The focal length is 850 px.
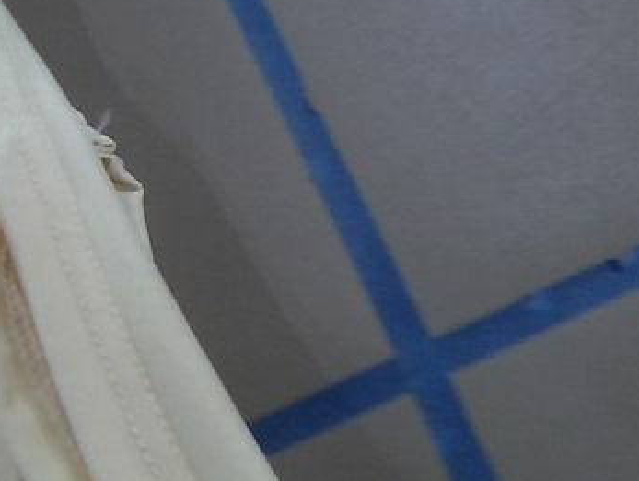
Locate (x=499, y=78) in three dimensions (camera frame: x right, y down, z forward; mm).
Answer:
(49, -44, 231)

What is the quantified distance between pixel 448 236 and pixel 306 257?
3.7 centimetres

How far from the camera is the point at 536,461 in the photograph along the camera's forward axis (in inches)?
7.41

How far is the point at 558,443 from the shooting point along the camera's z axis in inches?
7.43

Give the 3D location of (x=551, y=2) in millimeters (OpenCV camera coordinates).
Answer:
(64, -65, 237)

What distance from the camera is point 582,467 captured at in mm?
185

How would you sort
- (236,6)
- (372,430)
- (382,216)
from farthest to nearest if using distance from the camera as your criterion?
1. (236,6)
2. (382,216)
3. (372,430)

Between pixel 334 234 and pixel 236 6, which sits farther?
pixel 236 6

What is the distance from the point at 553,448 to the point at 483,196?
0.066 meters

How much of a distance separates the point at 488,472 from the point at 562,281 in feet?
0.164

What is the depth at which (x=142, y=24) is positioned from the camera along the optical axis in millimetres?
264

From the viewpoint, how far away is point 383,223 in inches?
8.71

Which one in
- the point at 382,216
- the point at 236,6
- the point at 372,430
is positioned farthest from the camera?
the point at 236,6

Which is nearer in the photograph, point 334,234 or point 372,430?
point 372,430

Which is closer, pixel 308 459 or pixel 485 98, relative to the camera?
pixel 308 459

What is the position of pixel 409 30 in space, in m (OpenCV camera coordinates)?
(0.026, -0.059, 0.244)

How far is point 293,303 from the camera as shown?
0.713 ft

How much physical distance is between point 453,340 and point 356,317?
25mm

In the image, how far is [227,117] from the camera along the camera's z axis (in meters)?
0.244

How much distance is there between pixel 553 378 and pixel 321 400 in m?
0.055

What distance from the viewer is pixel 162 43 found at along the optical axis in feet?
0.851

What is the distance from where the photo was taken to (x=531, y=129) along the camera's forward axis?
8.78 inches

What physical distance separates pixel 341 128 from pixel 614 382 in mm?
98
